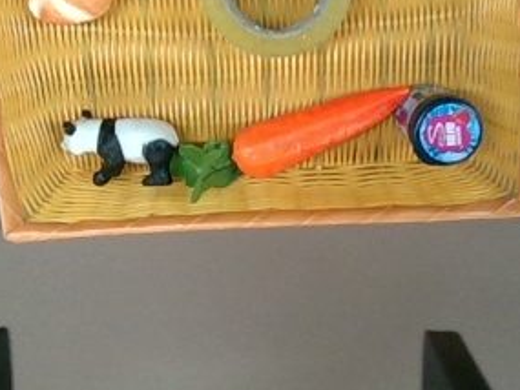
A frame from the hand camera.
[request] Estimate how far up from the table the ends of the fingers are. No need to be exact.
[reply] 41cm
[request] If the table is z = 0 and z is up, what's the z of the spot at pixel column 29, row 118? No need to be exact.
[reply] 3cm
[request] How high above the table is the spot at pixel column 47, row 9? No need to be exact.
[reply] 4cm
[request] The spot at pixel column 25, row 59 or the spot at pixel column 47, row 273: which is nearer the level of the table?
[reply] The spot at pixel column 47, row 273
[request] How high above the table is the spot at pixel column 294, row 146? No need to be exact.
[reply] 3cm
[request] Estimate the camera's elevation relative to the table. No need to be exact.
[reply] 56cm
